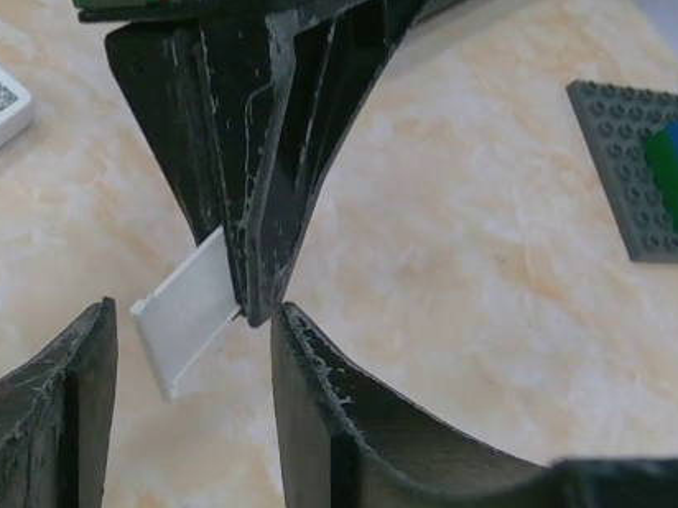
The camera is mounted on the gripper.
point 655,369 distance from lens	42.4 cm.
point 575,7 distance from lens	55.2 cm.
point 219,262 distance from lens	17.2 cm.
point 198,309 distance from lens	16.7 cm.
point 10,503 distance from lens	6.2 cm.
